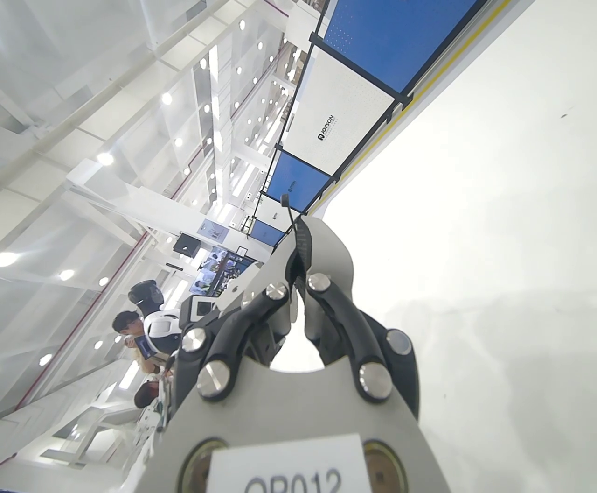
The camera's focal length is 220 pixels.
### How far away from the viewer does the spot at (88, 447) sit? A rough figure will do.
About 3.76 m

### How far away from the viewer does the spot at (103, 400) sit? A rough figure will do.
About 4.52 m

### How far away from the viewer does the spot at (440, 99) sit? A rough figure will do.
About 0.35 m

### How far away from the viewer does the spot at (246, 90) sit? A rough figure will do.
About 6.10 m

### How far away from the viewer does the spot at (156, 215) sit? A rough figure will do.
About 4.22 m

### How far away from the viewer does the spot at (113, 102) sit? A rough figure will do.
About 3.81 m

